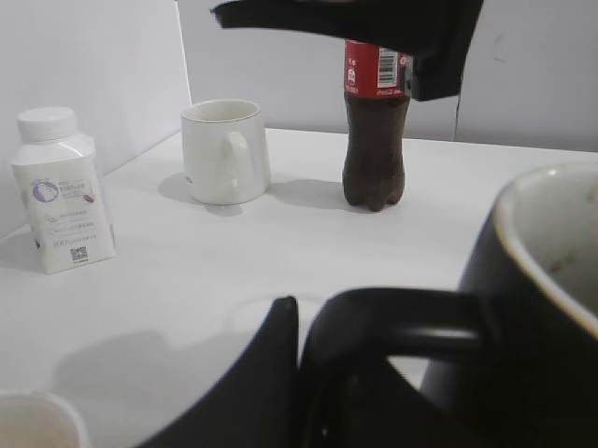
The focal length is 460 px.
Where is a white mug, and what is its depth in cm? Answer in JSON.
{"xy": [225, 150], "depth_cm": 44.4}
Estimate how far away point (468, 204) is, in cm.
46.5
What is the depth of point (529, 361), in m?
0.068
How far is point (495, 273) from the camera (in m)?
0.076
